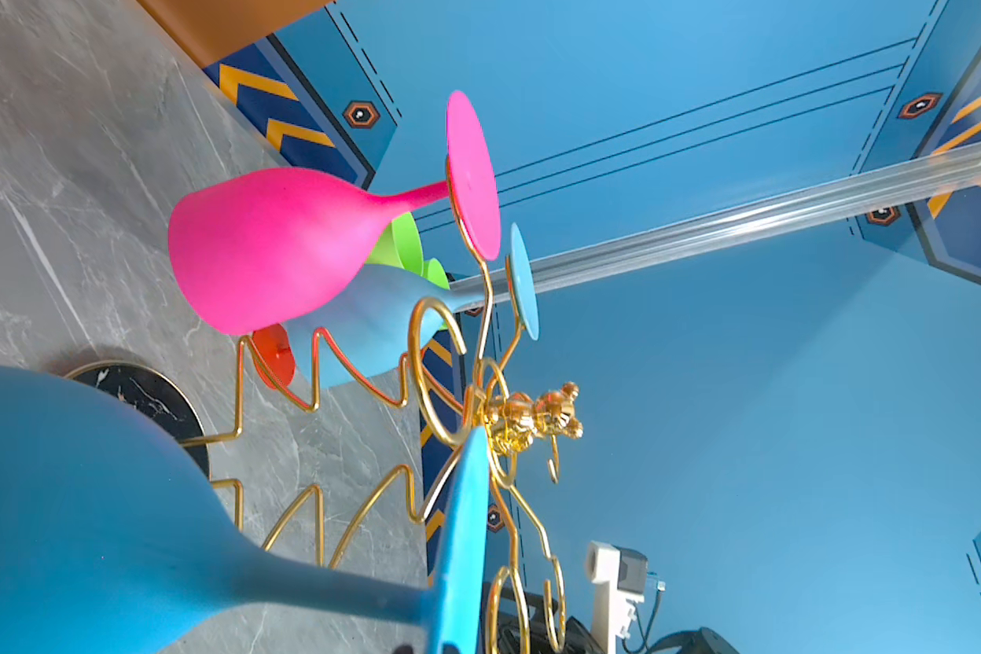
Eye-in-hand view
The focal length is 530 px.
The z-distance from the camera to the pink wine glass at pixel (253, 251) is 27.2 centimeters.
